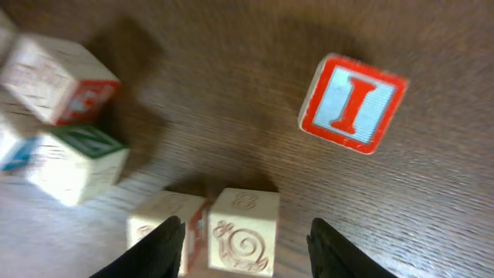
Tap the picture block @ x=242, y=225 on its right side, camera view. Does the picture block @ x=242, y=225 end up farther or closer, relative to the red-lettered end block @ x=356, y=93?
[a] closer
[b] farther
[b] farther
If the image were rotated 180 degrees, which side of the red-lettered end block @ x=356, y=93 would the picture block @ x=242, y=225 be on, right or left?
[a] left
[b] right
[b] right
